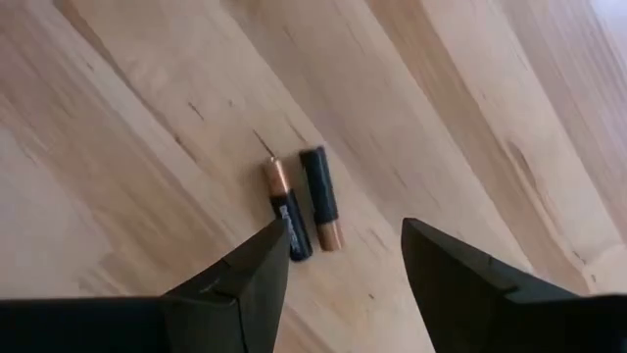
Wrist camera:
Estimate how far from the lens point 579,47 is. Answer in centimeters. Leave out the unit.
13.6
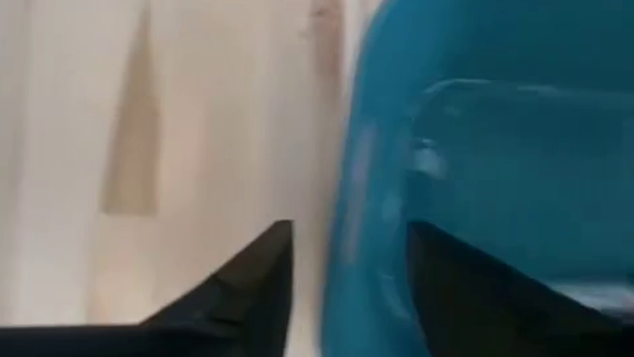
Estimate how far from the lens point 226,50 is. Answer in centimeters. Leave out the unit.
21.6
